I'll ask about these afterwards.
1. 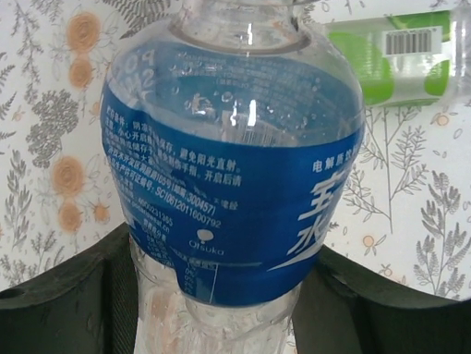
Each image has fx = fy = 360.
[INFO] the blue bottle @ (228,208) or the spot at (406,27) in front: The blue bottle @ (228,208).
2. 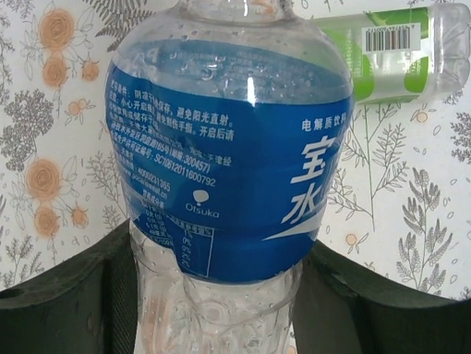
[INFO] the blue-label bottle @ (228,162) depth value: 70mm.
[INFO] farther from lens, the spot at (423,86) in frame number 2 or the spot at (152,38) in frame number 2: The spot at (423,86) in frame number 2.
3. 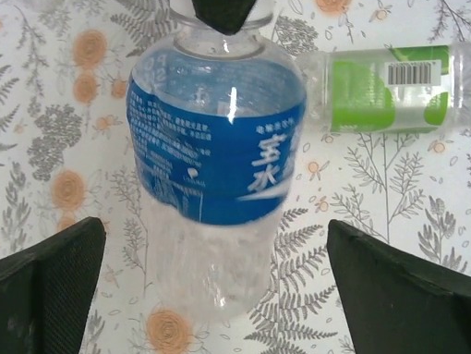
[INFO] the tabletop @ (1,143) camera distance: 381mm.
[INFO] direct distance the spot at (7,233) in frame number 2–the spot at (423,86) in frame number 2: 389mm.
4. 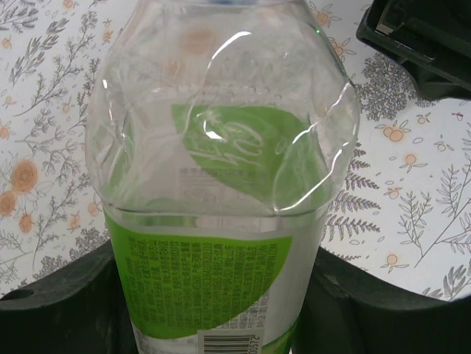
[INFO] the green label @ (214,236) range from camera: 73mm.
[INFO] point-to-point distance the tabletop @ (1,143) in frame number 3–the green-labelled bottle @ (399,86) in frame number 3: 392mm.
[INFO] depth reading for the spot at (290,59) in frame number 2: 75mm.
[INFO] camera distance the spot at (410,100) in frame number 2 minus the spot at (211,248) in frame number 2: 175mm.
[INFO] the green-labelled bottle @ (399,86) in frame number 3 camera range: 247mm.
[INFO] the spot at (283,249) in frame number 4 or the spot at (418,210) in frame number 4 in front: The spot at (283,249) in frame number 4.
